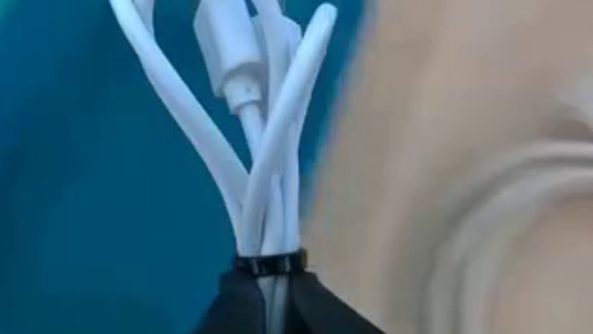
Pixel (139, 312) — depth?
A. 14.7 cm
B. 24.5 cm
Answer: B
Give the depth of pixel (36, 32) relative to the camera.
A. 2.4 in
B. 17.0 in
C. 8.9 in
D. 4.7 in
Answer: C
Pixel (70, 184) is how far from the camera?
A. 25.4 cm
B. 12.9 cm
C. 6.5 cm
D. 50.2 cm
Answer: A
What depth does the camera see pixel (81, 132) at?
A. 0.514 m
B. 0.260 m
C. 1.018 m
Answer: B
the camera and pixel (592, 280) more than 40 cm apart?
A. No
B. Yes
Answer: A
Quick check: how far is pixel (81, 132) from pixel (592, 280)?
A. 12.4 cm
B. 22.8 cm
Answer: B
